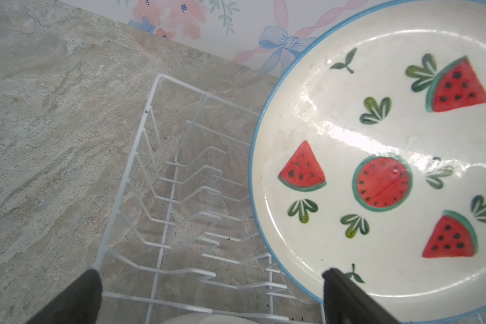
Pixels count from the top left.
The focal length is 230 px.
A card covers exactly one half of the image, left or right. Which half must it be if the part of the white plate at pixel (449, 119) is hidden?
right
If the camera pans right, will the white plate at pixel (449, 119) drift toward the middle of the frame?
yes
